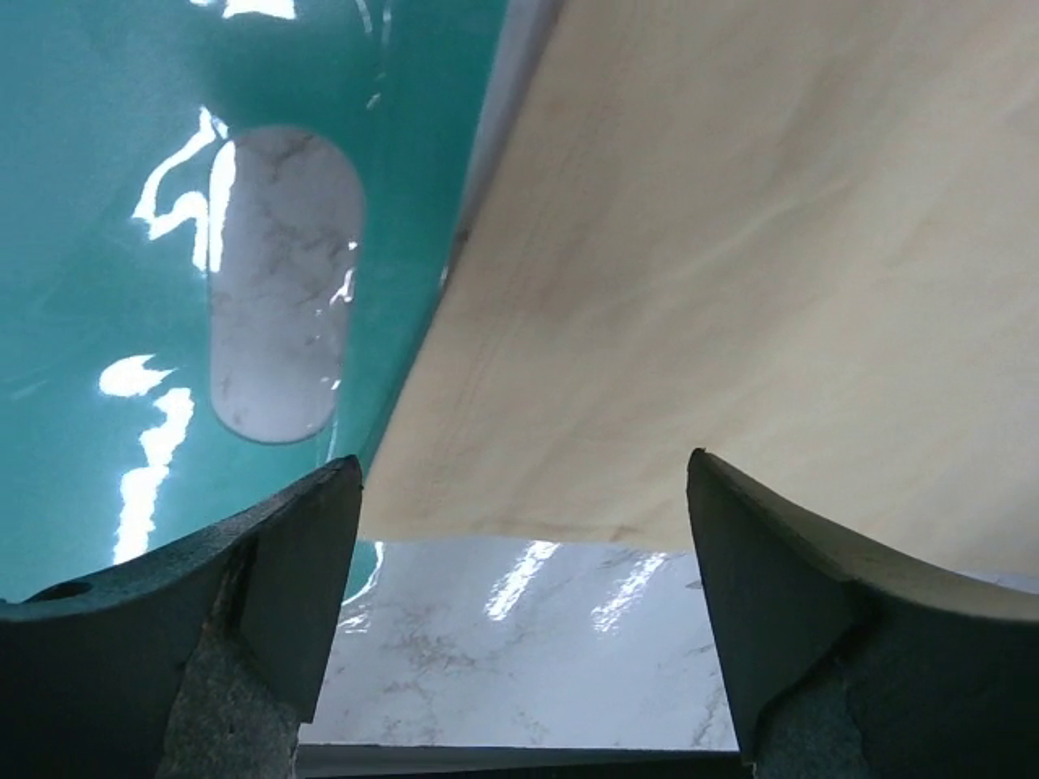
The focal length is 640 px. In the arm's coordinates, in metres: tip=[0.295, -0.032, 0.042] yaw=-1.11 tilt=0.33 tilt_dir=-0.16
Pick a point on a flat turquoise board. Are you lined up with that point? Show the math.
Flat turquoise board: pixel (98, 292)
Where the gripper would land: (498, 393)
Error right in the image ≈ -0.087 m
Error up in the image ≈ 0.041 m
Image right, in the arm's axes = (cos(yaw), sin(yaw)) = (cos(-1.11), sin(-1.11)) = (0.445, -0.896)
Image up, in the arm's axes = (-sin(yaw), cos(yaw)) = (0.896, 0.445)
Move = error right * image right + error up * image up = -0.087 * (0.445, -0.896) + 0.041 * (0.896, 0.445) = (-0.002, 0.096) m
Target = tip + move = (0.295, -0.032) + (-0.002, 0.096) = (0.293, 0.064) m
Length of the move = sqrt((-0.002)^2 + 0.096^2) = 0.096 m
Lined up (within 0.02 m)? 0.096 >= 0.02, so no
